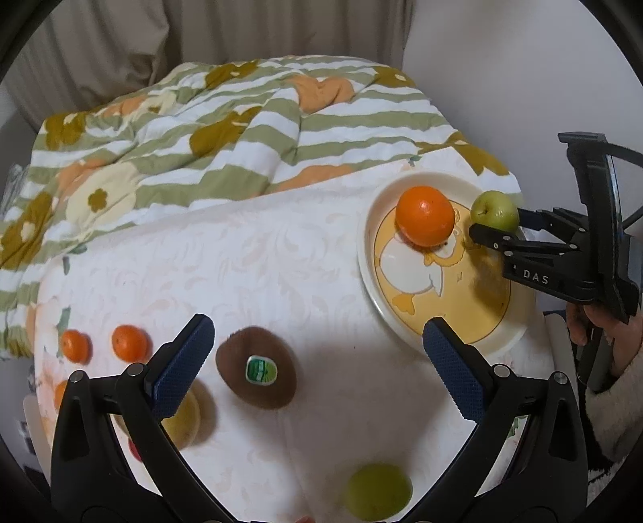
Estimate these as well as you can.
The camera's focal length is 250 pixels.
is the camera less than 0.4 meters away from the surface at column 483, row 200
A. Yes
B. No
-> A.
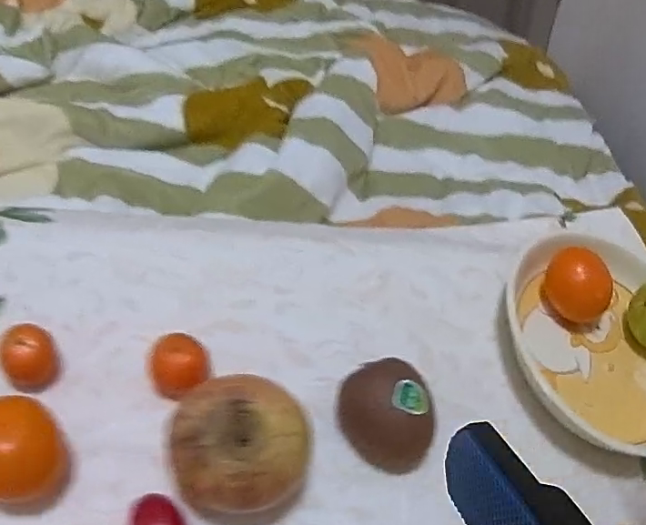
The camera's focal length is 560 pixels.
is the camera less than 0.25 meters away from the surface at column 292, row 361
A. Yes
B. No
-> B.
